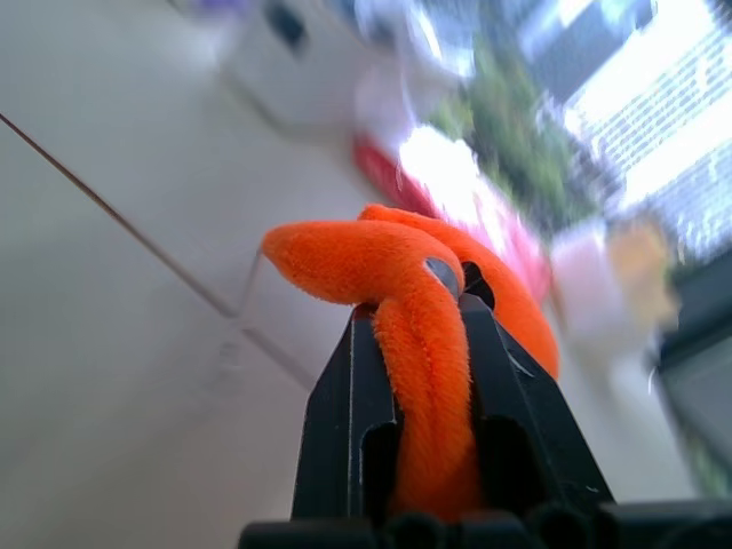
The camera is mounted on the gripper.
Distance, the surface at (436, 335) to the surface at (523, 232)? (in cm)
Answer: Around 40.3 centimeters
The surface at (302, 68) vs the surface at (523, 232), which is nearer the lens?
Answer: The surface at (302, 68)
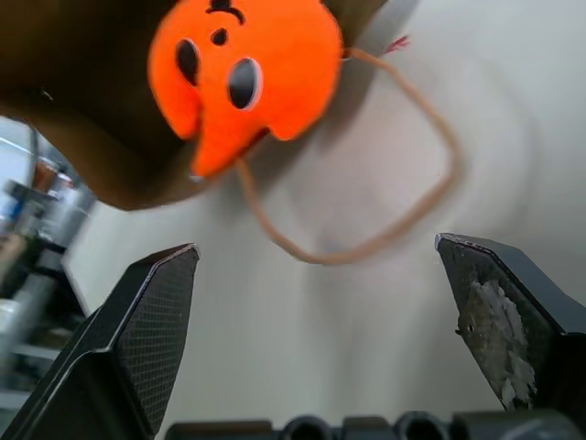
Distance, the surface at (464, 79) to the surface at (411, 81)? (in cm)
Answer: Around 2.5 centimeters
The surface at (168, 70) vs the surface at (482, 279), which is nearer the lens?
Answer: The surface at (482, 279)
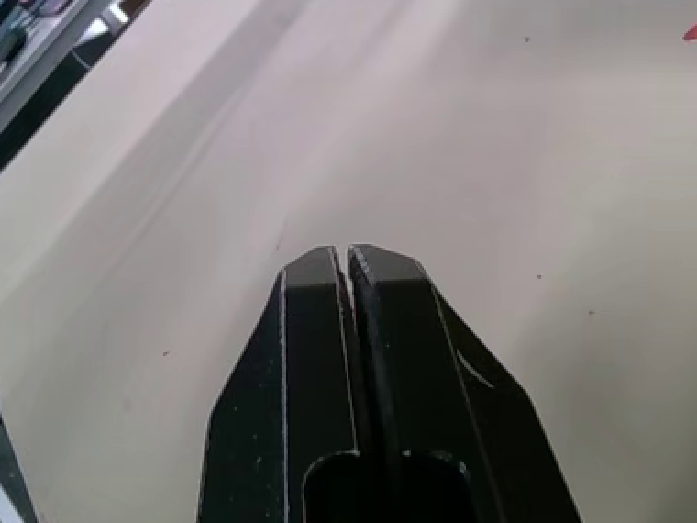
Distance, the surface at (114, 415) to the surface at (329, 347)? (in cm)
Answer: Around 22.5 centimeters
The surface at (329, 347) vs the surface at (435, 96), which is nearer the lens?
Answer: The surface at (329, 347)
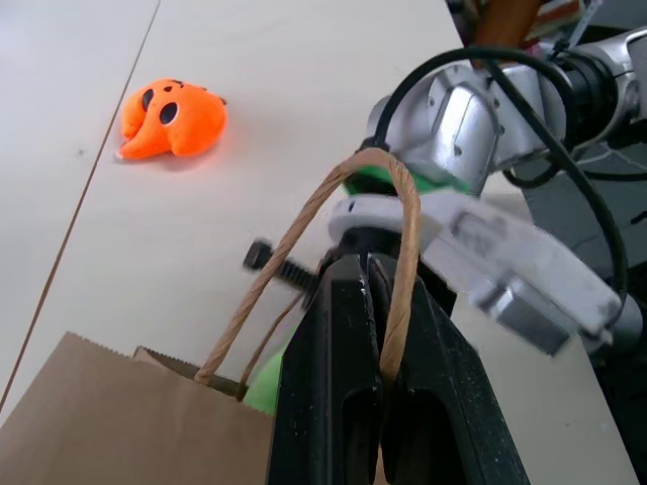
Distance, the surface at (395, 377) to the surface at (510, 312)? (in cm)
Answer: Around 7.0 centimeters
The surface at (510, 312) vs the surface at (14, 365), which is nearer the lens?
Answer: The surface at (510, 312)
